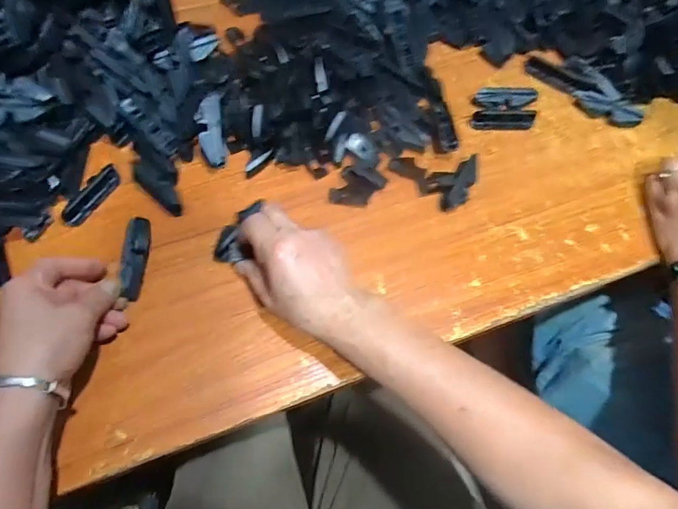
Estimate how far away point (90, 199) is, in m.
0.434
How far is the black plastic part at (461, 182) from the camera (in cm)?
45.9
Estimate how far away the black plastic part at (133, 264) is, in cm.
41.2
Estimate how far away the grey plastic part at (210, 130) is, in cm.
46.4
